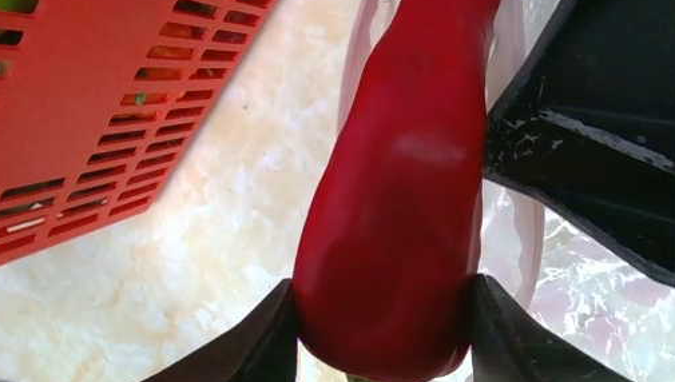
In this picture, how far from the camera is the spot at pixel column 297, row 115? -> 416 millimeters
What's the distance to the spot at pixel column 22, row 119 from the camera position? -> 286 millimeters
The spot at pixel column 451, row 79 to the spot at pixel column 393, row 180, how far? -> 31 millimeters
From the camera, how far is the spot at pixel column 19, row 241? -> 360 millimeters
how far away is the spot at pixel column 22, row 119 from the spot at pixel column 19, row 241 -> 106 millimeters
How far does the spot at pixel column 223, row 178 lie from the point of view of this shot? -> 449 millimeters
